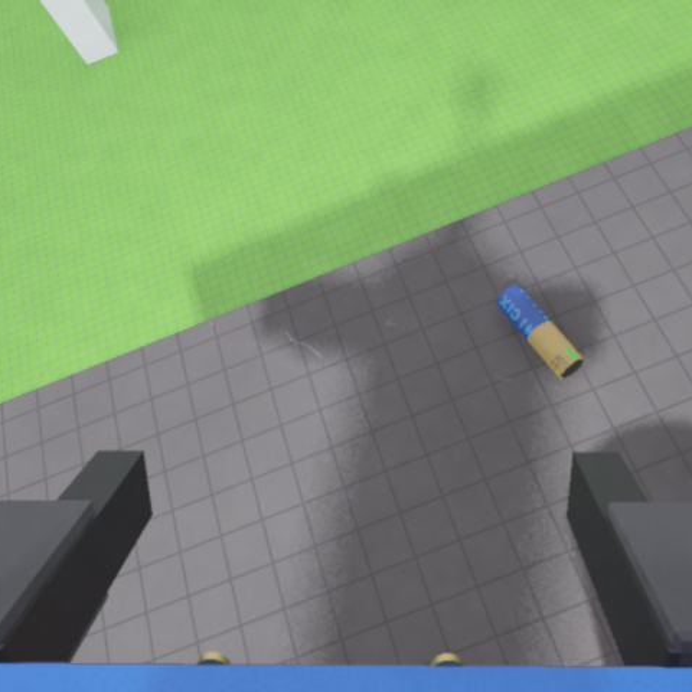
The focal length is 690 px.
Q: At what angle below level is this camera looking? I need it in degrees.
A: 61
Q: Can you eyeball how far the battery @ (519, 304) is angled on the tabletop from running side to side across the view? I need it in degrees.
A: 59
